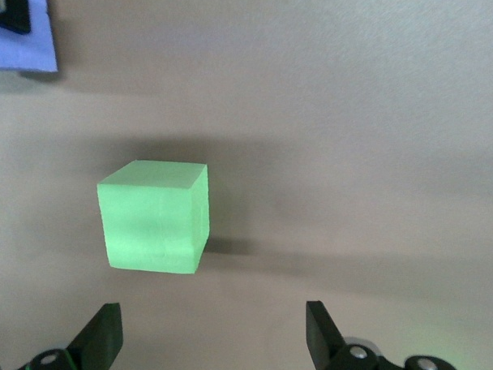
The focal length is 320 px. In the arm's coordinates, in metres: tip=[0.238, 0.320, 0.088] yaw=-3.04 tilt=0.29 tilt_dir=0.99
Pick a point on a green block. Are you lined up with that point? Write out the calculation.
Green block: at (155, 216)
Going straight down, the gripper lands at: (242, 228)
Error right in the picture ~ -0.044 m
Error up in the picture ~ 0.036 m
Picture right, in the arm's axes = (cos(yaw), sin(yaw)) = (cos(-3.04), sin(-3.04)) = (-0.995, -0.101)
Picture up, in the arm's axes = (-sin(yaw), cos(yaw)) = (0.101, -0.995)
Move = error right * picture right + error up * picture up = -0.044 * (-0.995, -0.101) + 0.036 * (0.101, -0.995) = (0.047, -0.031) m
New position = tip + move = (0.238, 0.320) + (0.047, -0.031) = (0.285, 0.289) m
Length of the move = sqrt(0.047**2 + (-0.031)**2) = 0.056 m
Lined up (within 0.02 m)? 0.056 >= 0.02, so no
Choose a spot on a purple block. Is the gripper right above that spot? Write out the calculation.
Purple block: at (10, 44)
Going straight down, the gripper lands at: (242, 228)
Error right in the picture ~ -0.131 m
Error up in the picture ~ 0.133 m
Picture right, in the arm's axes = (cos(yaw), sin(yaw)) = (cos(-3.04), sin(-3.04)) = (-0.995, -0.101)
Picture up, in the arm's axes = (-sin(yaw), cos(yaw)) = (0.101, -0.995)
Move = error right * picture right + error up * picture up = -0.131 * (-0.995, -0.101) + 0.133 * (0.101, -0.995) = (0.144, -0.119) m
New position = tip + move = (0.238, 0.320) + (0.144, -0.119) = (0.382, 0.201) m
Length of the move = sqrt(0.144**2 + (-0.119)**2) = 0.187 m
Lined up (within 0.02 m)? 0.187 >= 0.02, so no
